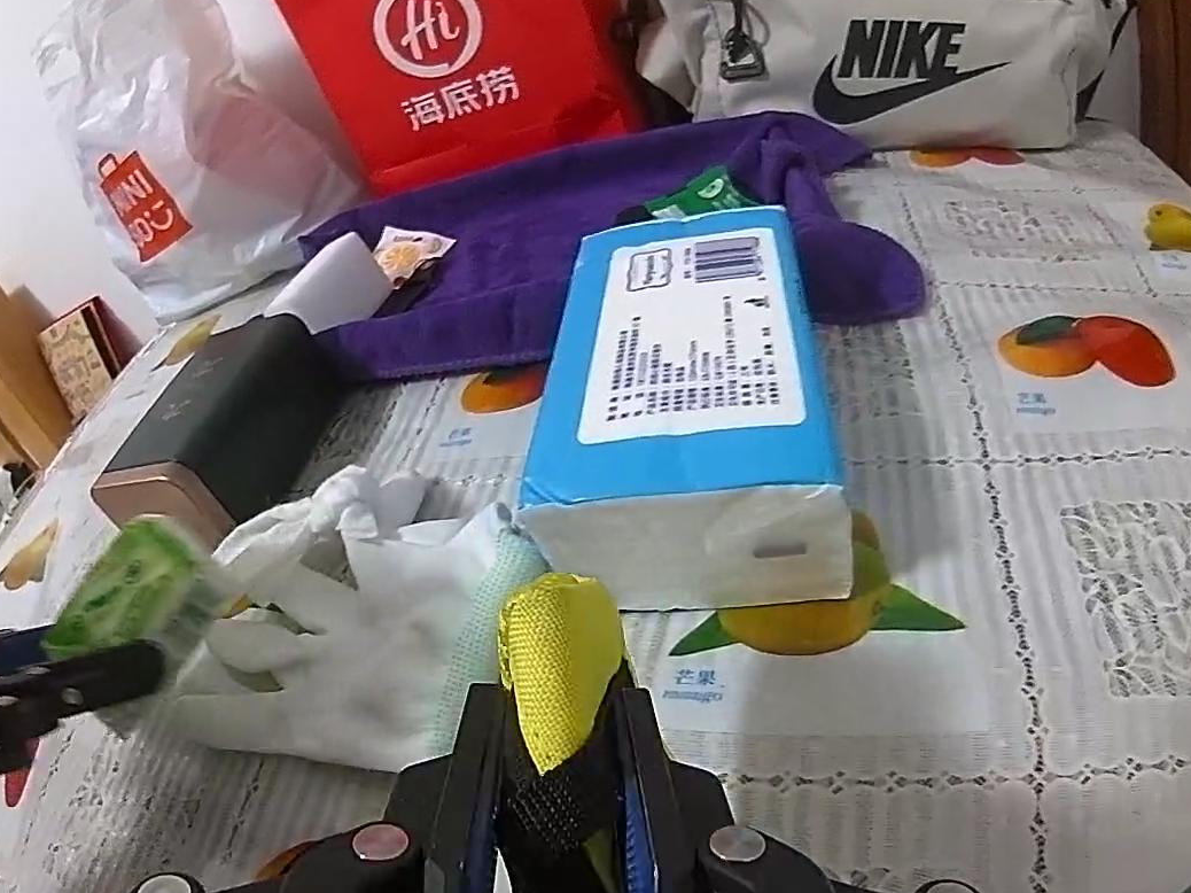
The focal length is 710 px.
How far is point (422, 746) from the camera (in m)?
0.198
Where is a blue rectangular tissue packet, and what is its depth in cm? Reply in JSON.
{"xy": [680, 468], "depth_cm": 18.3}
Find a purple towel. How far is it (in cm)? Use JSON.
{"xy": [521, 220], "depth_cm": 46.3}
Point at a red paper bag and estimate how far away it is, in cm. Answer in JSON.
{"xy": [451, 13], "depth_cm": 40.7}
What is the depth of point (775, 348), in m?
0.201
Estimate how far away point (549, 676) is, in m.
0.109
